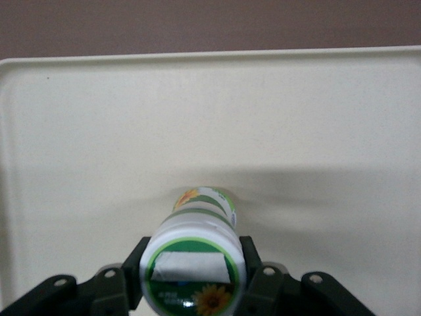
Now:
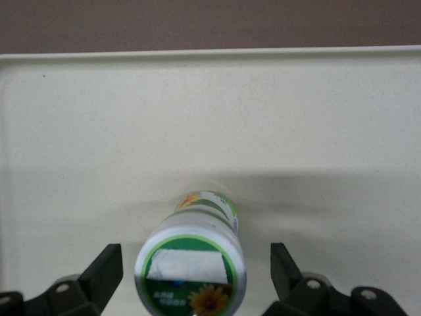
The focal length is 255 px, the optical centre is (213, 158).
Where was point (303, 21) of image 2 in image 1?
[289, 24]
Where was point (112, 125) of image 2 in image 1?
[113, 123]
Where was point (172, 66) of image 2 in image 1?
[167, 67]
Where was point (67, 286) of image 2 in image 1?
on the gripper
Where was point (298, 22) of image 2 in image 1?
[284, 25]
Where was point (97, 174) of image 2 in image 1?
[99, 169]
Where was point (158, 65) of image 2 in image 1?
[154, 67]
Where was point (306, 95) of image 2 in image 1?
[293, 94]
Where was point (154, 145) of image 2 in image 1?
[152, 141]
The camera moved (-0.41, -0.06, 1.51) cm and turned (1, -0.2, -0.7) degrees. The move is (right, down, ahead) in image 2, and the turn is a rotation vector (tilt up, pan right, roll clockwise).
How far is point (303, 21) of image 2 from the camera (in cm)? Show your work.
In image 1: (289, 24)
Lens distortion: small
Without the rotation = (289, 24) rotated by (-1, 0.2, 0.7) degrees = (291, 30)
Disparity in x = 291 - 303 = -12 px
Pixels from centre = 291 - 213 = 78 px
Depth = (focal length * move right - pixels from centre * move ahead) / disparity = (255 * (-0.41) - 78 * 1.51) / (-12) = (-104.55 - 117.78) / (-12) = -222.33 / (-12) = 18.5 cm
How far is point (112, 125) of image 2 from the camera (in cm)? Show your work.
In image 1: (113, 123)
Lens distortion: small
Without the rotation = (113, 123) rotated by (-1, 0.2, 0.7) degrees = (115, 126)
Disparity in x = 115 - 112 = 3 px, too small to triangulate
Depth ~ 20.3 cm
